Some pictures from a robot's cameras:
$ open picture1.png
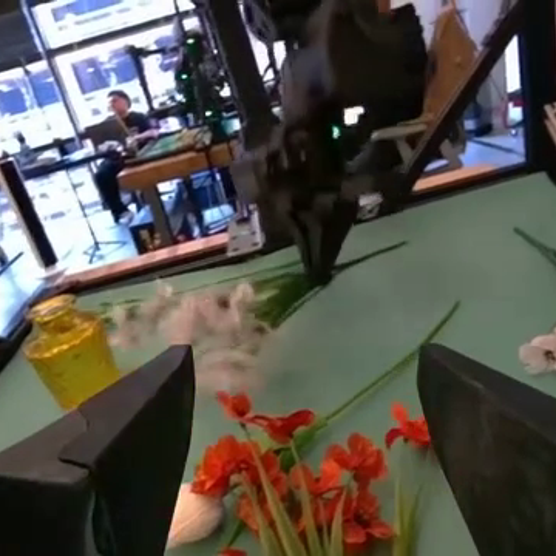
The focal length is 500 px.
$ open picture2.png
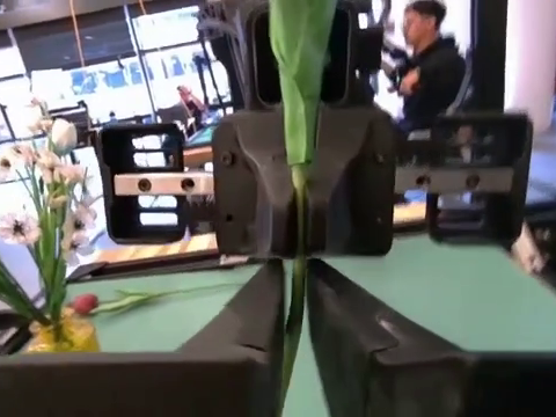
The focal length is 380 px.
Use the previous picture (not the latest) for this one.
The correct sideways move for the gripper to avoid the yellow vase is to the right.
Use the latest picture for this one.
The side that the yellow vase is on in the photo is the left.
